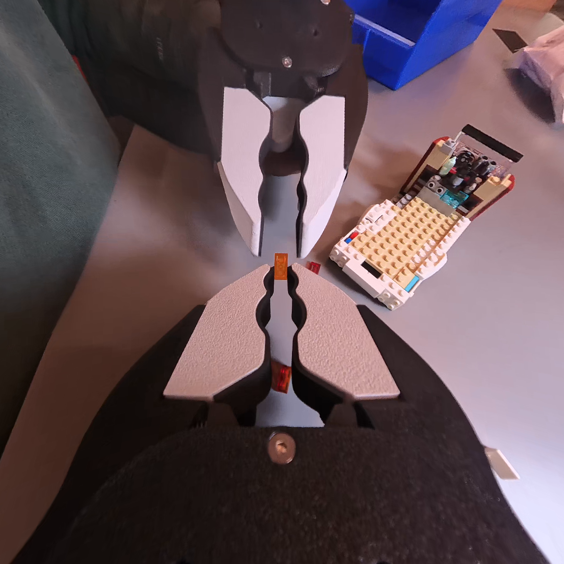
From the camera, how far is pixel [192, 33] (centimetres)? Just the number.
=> 19.7
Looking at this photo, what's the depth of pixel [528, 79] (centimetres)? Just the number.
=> 37.1
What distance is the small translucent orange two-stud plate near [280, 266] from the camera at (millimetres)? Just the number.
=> 140
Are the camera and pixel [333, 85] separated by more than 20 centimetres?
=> no
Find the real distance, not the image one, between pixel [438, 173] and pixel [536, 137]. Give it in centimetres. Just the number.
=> 24.3
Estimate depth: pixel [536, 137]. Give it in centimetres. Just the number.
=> 30.3
